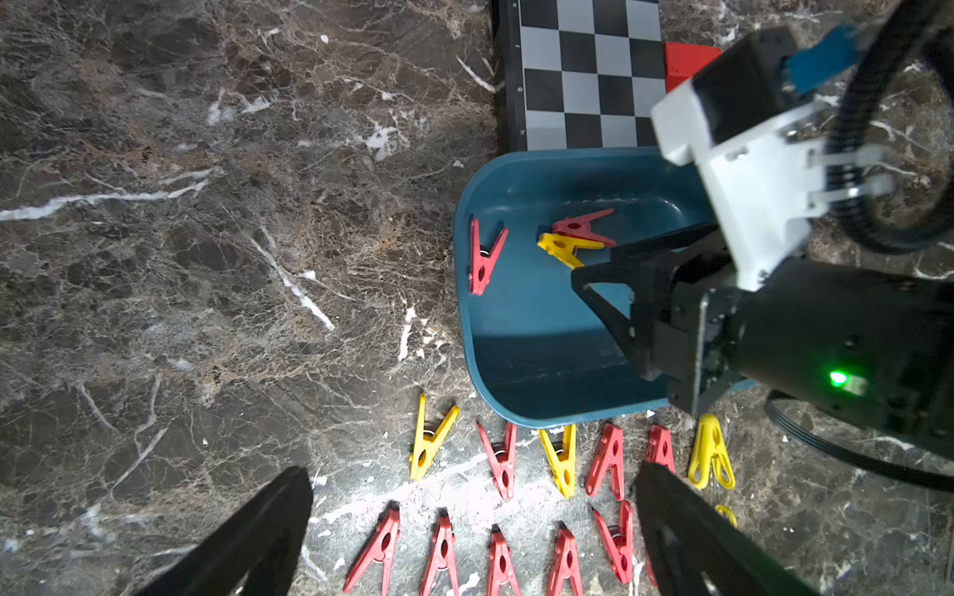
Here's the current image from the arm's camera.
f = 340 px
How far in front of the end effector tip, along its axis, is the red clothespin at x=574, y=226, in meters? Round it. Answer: 0.21m.
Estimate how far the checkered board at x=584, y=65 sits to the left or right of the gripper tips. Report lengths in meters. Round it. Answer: 0.09m to the right.
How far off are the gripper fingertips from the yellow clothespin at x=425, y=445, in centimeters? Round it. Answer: 16cm.
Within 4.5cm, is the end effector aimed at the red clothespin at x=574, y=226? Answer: No.
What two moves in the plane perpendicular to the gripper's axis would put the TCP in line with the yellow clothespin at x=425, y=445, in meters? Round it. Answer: 0.03m to the left, then 0.12m down.
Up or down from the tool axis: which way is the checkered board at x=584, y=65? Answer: Up.
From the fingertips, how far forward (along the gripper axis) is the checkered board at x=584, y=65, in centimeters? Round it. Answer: 26cm.
